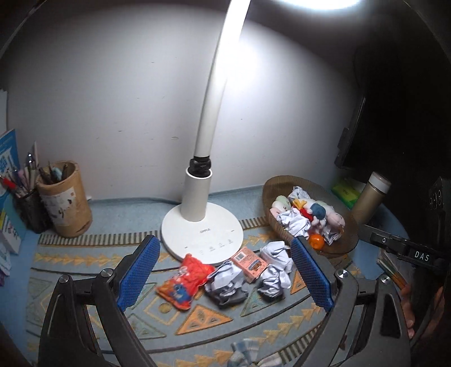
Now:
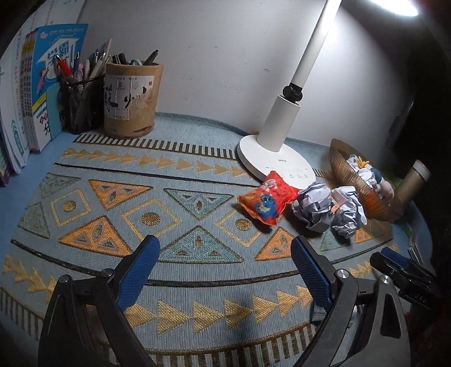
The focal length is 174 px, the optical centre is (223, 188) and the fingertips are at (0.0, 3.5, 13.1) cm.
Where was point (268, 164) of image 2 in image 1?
[187, 243]
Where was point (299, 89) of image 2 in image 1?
[205, 158]
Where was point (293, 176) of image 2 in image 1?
[213, 248]
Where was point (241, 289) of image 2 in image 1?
[167, 354]
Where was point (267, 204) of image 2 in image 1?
[180, 292]
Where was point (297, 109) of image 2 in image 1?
[208, 180]
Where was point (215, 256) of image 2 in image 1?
[146, 334]
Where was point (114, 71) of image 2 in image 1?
[42, 191]
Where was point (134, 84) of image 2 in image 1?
[60, 200]
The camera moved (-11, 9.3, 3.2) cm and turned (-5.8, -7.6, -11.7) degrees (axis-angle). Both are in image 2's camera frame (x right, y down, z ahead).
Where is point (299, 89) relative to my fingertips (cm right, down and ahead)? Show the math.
In image 1: (205, 158)
Lens distortion: too large to triangulate
Estimated depth ≈ 23.9 cm
Right of the camera ≈ 12.9 cm
Down from the camera ≈ -16.9 cm
From the fingertips = (right, down, depth) - fingertips = (12.9, -16.9, 23.9) - (0.0, 3.5, 13.1) = (12.9, -20.4, 10.8) cm
Between the fingers? no
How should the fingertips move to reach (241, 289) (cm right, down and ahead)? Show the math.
In image 1: (167, 354)
Lens distortion: too large to triangulate
Estimated depth ≈ 13.7 cm
Right of the camera ≈ 1.7 cm
Down from the camera ≈ 9.0 cm
From the fingertips = (right, down, depth) - fingertips = (1.7, 9.0, 13.7) - (0.0, 3.5, 13.1) = (1.7, 5.5, 0.6) cm
Between the fingers? no
